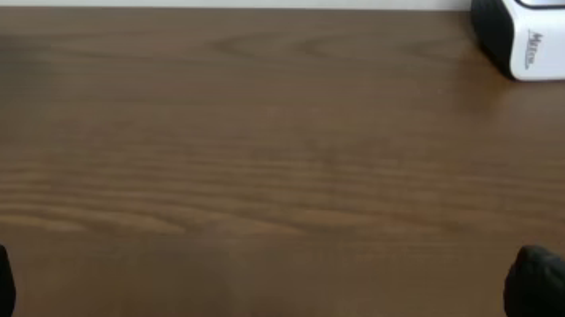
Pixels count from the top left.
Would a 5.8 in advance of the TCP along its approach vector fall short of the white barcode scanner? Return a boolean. True
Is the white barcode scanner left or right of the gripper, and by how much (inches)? It's 9.6 in to the right.
